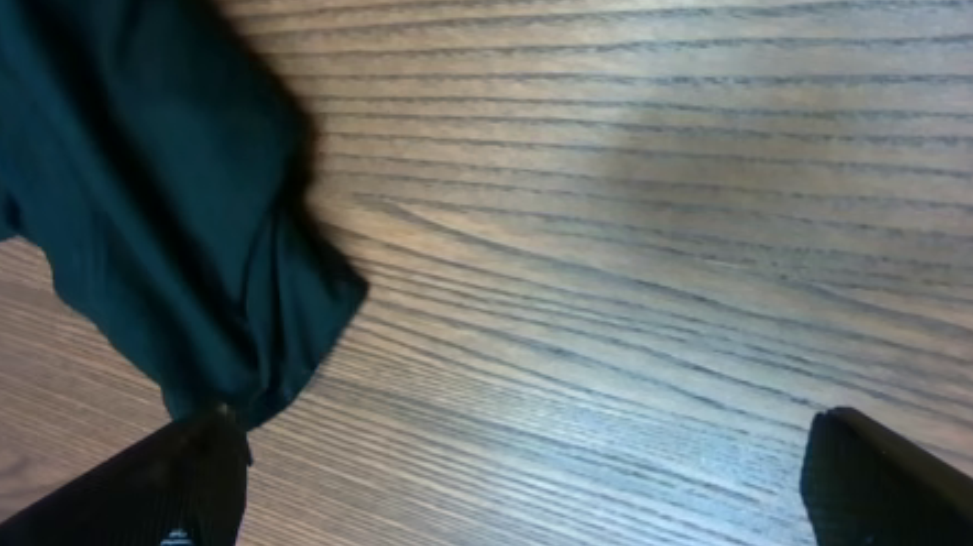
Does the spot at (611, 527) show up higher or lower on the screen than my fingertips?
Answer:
The spot at (611, 527) is lower in the camera image.
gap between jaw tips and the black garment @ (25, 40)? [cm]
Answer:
About 23.9 cm from the black garment @ (25, 40).
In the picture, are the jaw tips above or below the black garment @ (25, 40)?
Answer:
In the picture, the jaw tips are below the black garment @ (25, 40).
